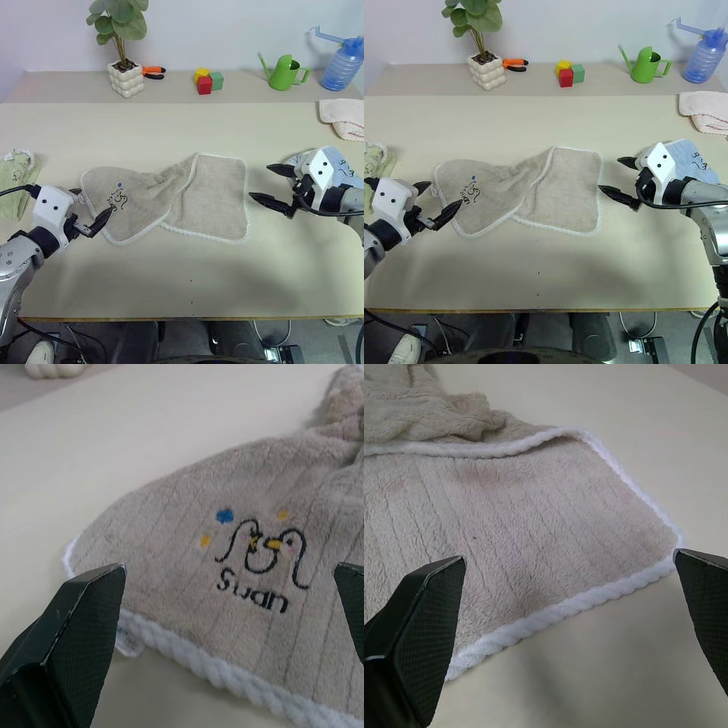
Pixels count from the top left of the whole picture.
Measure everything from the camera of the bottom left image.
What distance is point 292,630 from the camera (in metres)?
0.12

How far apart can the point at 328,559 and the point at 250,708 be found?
0.07m

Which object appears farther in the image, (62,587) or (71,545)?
(71,545)

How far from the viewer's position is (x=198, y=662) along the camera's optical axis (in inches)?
4.82

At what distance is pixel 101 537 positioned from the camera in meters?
0.18

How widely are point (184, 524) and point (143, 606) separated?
5.3 cm

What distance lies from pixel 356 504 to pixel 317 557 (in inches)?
1.18

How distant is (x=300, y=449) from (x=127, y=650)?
0.14 meters

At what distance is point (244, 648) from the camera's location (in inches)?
4.87

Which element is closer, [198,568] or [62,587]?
[62,587]

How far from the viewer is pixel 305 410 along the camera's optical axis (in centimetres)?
23.5

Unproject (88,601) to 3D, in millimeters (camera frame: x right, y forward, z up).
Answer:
(-23, 75, -14)

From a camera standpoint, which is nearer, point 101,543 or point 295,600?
point 295,600

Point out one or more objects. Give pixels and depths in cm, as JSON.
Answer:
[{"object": "embroidery", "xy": [259, 559], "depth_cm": 14.1}, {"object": "white corded edging", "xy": [210, 671], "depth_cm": 12.1}]

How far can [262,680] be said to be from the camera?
0.382 feet

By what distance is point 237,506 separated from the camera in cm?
16.4

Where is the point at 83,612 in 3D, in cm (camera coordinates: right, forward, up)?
(-2.3, 7.1, -1.6)

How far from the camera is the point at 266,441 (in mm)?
174
